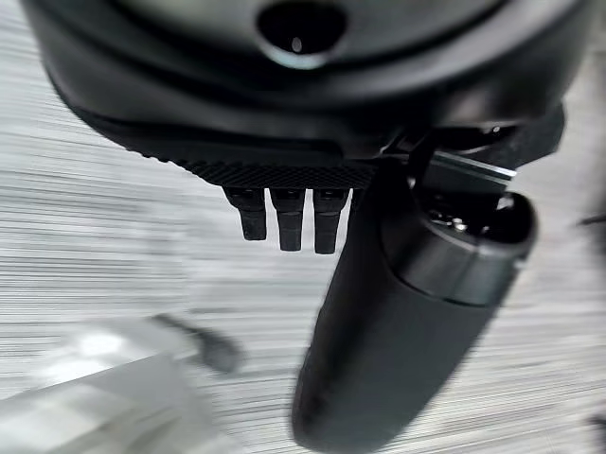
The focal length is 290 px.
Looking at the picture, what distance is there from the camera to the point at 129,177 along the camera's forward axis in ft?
1.601

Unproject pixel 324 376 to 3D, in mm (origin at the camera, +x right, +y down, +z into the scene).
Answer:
(2, 39, 80)

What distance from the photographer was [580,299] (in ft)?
2.827

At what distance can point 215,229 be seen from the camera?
528 mm

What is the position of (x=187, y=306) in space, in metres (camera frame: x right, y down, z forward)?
(-0.231, 0.122, 0.506)

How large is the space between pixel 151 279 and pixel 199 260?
8.1cm

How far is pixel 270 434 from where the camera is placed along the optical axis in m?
0.560

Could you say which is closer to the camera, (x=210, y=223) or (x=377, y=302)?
(x=377, y=302)

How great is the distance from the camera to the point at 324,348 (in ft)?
0.254

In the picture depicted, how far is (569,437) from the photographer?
84.6cm

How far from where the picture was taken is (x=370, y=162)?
0.066m

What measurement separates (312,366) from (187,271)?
1.594ft

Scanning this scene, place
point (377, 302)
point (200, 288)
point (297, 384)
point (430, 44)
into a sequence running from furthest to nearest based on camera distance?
point (200, 288) > point (297, 384) > point (377, 302) > point (430, 44)

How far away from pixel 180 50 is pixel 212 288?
520mm

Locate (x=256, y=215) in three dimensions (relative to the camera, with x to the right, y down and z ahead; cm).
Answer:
(-3.1, -1.2, 14.6)

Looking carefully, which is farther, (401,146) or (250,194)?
(250,194)

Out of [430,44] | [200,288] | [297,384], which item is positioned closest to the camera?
[430,44]

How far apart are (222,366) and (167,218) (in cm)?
28.8

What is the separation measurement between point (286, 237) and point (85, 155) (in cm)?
48.6

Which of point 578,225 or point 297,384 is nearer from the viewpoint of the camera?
point 297,384

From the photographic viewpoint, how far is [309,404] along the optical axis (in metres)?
0.087

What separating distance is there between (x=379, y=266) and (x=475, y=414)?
894 mm

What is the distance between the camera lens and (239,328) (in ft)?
1.766
